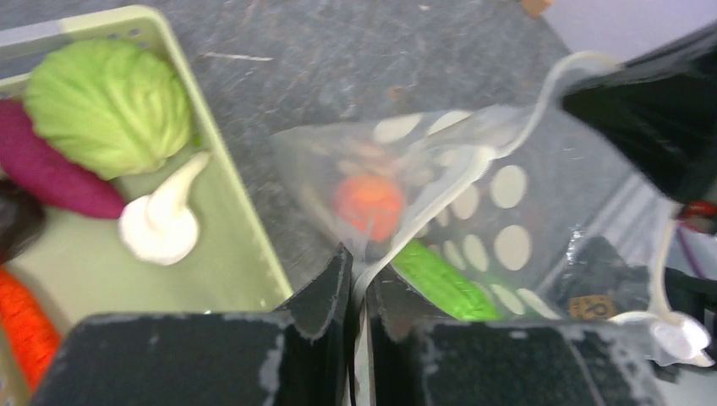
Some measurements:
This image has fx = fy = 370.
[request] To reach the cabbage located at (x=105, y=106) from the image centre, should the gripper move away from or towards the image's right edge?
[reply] away from
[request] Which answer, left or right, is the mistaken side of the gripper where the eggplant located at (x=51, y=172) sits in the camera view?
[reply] right
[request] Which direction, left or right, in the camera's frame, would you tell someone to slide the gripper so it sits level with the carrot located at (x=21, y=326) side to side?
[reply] left
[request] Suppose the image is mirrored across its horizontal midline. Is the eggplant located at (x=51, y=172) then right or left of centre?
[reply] left
